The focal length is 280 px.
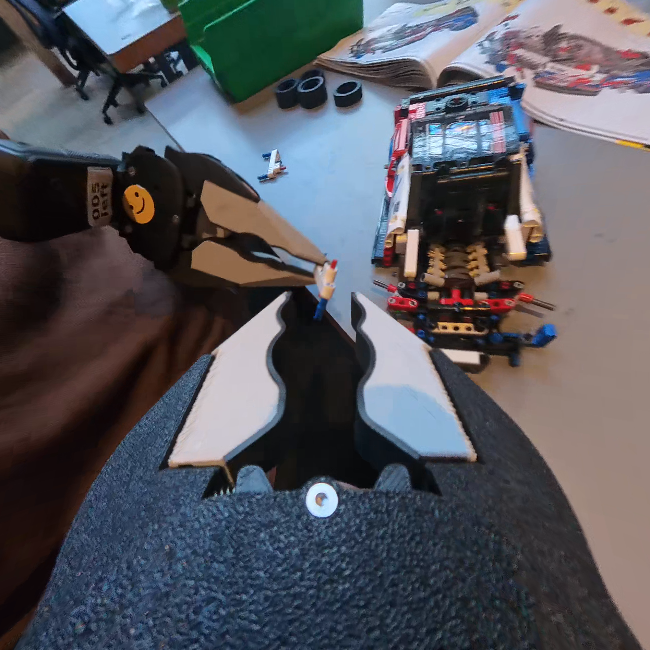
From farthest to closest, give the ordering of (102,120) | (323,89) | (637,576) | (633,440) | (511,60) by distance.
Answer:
(102,120) → (323,89) → (511,60) → (633,440) → (637,576)

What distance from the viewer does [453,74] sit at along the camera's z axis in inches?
13.11

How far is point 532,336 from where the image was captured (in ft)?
0.59

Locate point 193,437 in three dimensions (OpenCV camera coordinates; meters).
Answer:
(-0.032, 0.027, 0.067)

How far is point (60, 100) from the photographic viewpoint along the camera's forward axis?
129.62 inches

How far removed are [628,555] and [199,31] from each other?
0.89 metres

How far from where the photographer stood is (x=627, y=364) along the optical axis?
0.18 meters

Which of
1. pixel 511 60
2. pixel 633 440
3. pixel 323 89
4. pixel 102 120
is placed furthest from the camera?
pixel 102 120

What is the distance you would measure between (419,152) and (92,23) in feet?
3.95

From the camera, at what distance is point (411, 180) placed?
211 mm

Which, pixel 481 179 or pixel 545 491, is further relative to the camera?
pixel 481 179

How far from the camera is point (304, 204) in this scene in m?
0.33

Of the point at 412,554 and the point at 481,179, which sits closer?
the point at 412,554

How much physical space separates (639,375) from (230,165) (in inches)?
19.64

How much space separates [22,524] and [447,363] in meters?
0.25

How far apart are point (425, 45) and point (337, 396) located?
0.46 m

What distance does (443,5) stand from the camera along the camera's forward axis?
0.43 metres

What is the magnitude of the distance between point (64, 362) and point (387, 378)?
0.715 ft

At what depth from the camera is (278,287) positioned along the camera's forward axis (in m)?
0.31

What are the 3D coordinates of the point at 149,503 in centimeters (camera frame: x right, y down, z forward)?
(-3.5, 3.5, 5.5)

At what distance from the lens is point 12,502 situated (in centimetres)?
15.7

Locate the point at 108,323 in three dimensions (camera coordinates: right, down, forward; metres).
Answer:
(-0.166, -0.001, 0.211)

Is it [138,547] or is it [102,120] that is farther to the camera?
[102,120]
